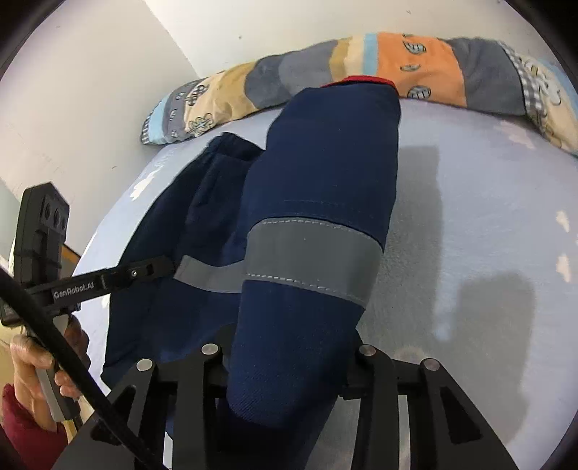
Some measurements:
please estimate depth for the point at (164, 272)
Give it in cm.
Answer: approx. 18.1 centimeters
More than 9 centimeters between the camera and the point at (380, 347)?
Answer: yes
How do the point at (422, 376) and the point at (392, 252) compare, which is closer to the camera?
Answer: the point at (422, 376)
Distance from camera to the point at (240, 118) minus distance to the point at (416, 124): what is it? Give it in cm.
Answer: approx. 27.2 centimeters
